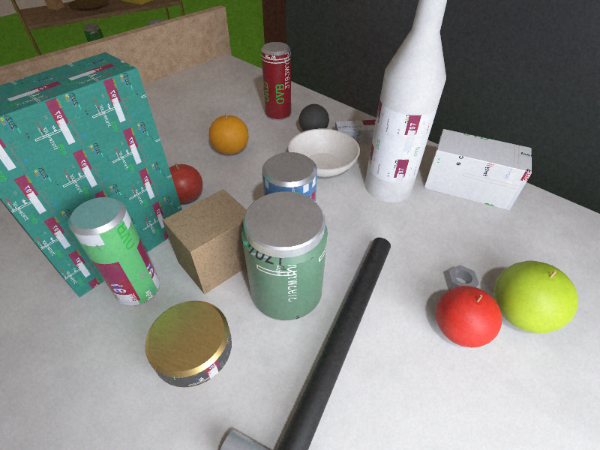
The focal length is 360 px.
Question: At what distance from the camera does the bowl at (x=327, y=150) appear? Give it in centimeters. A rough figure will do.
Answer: Around 65 cm.

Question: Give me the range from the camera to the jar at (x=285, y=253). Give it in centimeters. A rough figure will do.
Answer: Around 34 cm.

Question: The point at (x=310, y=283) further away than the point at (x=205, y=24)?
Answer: No.

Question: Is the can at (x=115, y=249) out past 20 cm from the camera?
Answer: Yes.

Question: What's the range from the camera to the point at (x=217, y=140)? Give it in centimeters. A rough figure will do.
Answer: Around 61 cm.

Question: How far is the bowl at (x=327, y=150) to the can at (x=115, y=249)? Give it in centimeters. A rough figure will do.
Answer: Around 40 cm.

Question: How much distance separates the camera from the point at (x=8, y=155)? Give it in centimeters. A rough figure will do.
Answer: Around 31 cm.

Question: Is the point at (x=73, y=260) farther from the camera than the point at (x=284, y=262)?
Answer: Yes.

